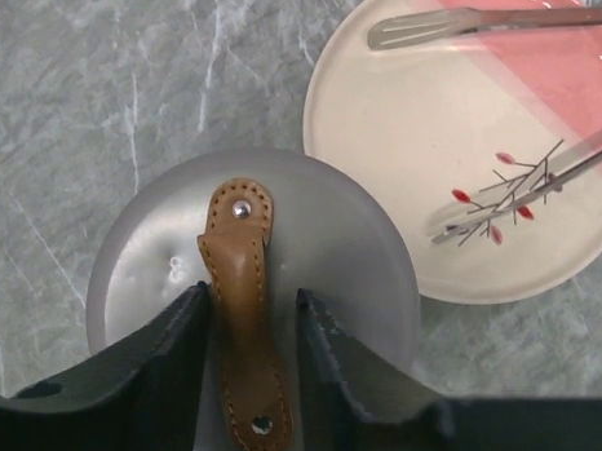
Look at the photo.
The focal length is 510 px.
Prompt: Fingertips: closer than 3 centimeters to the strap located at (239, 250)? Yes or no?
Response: Yes.

